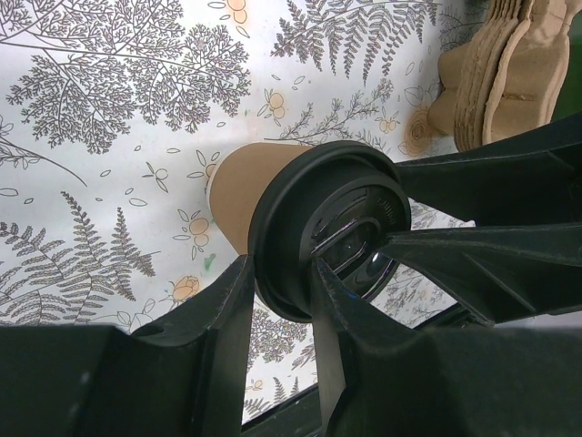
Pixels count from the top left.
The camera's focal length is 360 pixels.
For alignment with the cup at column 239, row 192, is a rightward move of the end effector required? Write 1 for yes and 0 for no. 0
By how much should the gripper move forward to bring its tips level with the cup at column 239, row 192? In the gripper's forward direction, the gap from the tips to the cup at column 239, row 192 measures 42 millimetres.
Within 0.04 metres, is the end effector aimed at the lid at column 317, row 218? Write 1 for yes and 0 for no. 1
